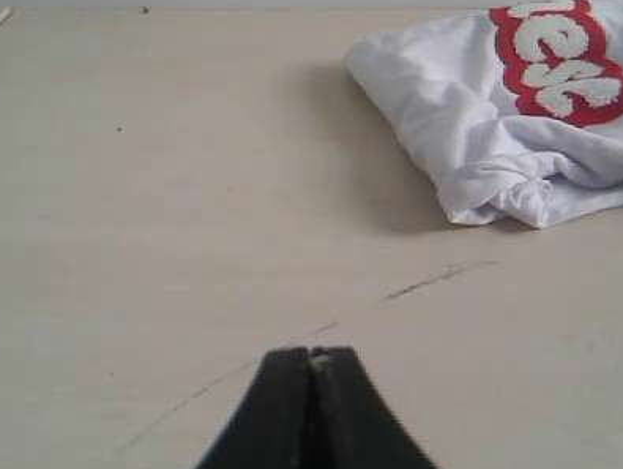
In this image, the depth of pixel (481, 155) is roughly 16.3 inches.
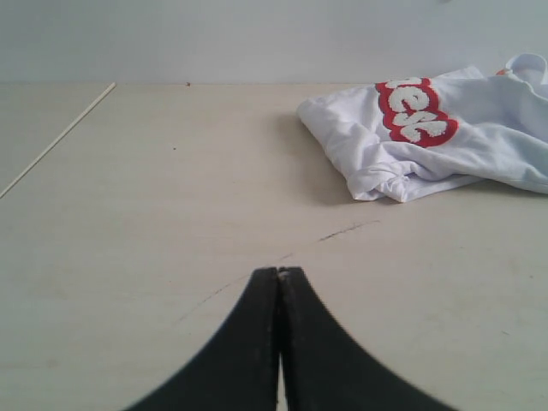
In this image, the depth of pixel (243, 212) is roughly 16.4 inches.
